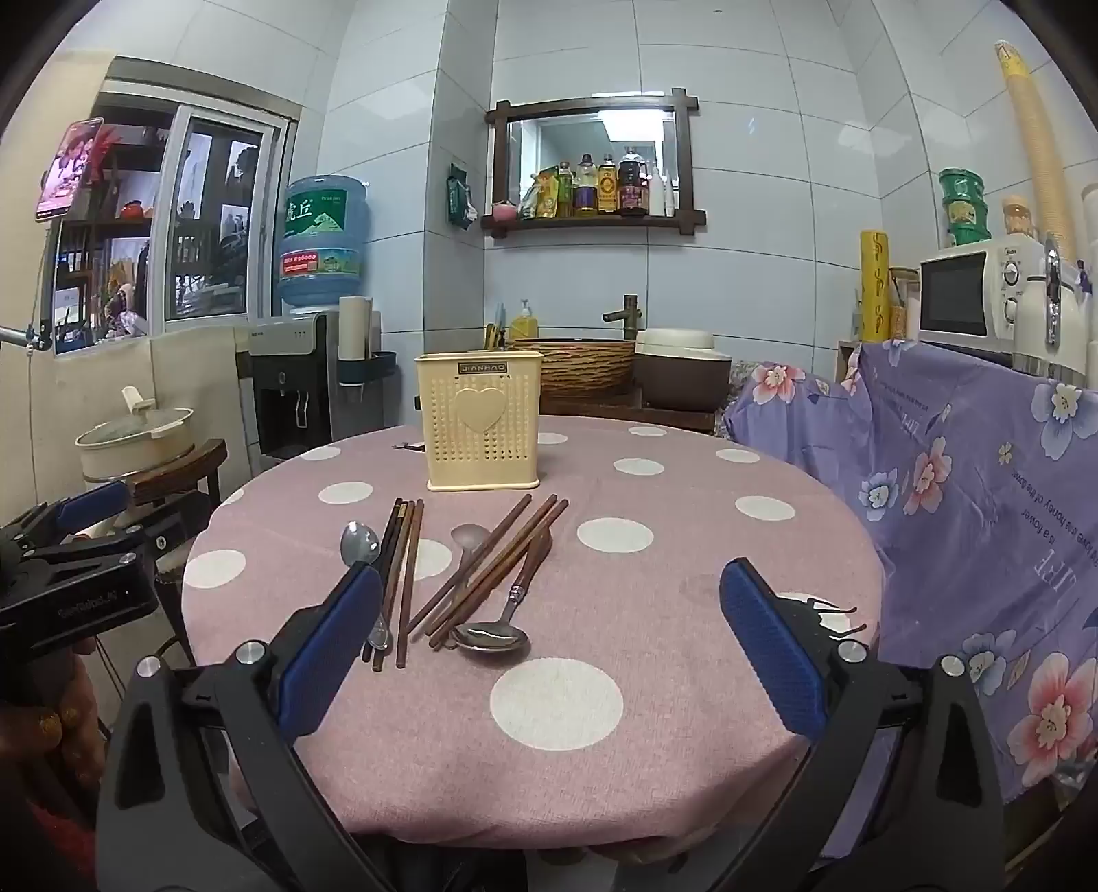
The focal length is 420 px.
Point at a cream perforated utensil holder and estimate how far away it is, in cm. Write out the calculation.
Pixel: (481, 429)
Edge pixels: (478, 350), (483, 488)
Apparent size = √((483 − 478)² + (488 − 350)²) = 138 px
Physical size ≈ 15.9 cm
Distance from the camera = focal length × physical size / apparent size = 420 × 15.9 / 138 = 48.4 cm
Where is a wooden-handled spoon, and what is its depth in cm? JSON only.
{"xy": [493, 637], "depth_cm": 23.1}
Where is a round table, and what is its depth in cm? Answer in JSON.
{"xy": [687, 755], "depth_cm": 15.4}
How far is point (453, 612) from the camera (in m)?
0.27
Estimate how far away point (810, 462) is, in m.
0.79
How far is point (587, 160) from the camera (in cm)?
118.1
